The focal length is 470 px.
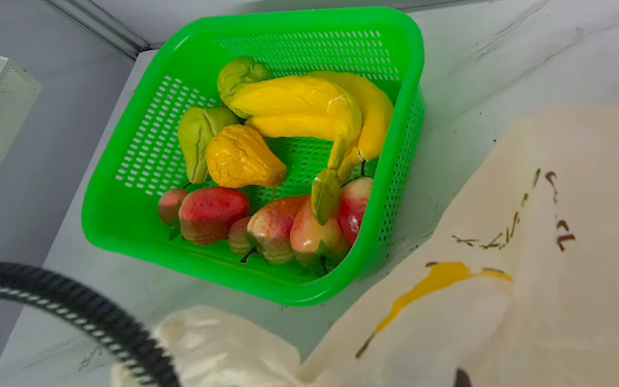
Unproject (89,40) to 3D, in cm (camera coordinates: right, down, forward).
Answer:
(-33.5, -23.6, 84.3)

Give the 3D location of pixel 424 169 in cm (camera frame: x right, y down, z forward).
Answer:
(11.7, -2.3, 46.4)

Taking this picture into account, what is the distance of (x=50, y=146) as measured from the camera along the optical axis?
2.695 ft

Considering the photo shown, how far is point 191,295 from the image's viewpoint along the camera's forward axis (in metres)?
0.597

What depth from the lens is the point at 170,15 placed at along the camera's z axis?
77.9 cm

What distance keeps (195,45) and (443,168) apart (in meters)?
0.345

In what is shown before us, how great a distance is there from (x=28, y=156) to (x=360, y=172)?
558 millimetres

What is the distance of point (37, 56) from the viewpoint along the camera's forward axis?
2.606ft

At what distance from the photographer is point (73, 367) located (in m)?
0.669

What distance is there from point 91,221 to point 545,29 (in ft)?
1.691

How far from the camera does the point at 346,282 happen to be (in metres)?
0.374

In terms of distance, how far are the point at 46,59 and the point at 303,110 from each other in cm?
48.2

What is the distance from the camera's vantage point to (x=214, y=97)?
0.663 m

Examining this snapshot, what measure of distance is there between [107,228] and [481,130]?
408 millimetres

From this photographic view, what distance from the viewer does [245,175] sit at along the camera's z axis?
1.792 feet

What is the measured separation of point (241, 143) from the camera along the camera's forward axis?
1.777 ft

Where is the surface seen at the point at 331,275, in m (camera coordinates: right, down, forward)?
(0.021, 0.057, 0.378)
